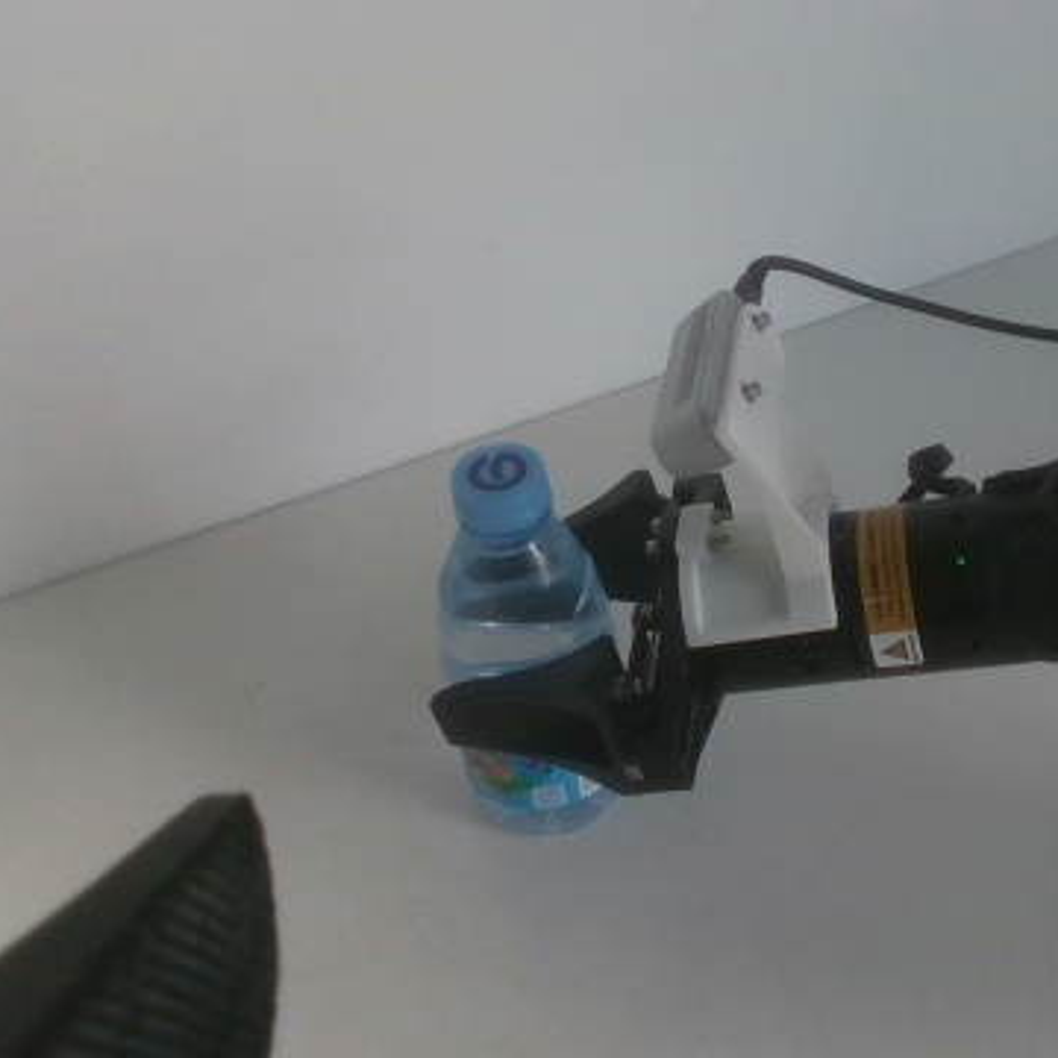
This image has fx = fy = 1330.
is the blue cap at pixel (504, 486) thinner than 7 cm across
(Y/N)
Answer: Y
